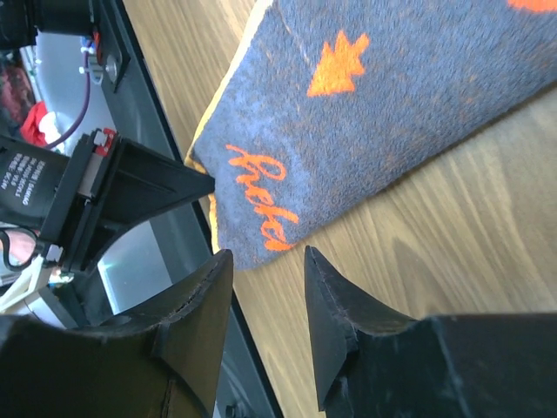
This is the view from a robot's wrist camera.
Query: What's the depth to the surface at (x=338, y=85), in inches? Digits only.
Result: 6.7
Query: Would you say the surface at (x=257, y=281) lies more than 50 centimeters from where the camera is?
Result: No
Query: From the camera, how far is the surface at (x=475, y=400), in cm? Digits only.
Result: 2.9
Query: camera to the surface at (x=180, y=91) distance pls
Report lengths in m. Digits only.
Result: 0.311
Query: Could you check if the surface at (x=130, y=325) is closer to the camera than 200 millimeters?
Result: Yes
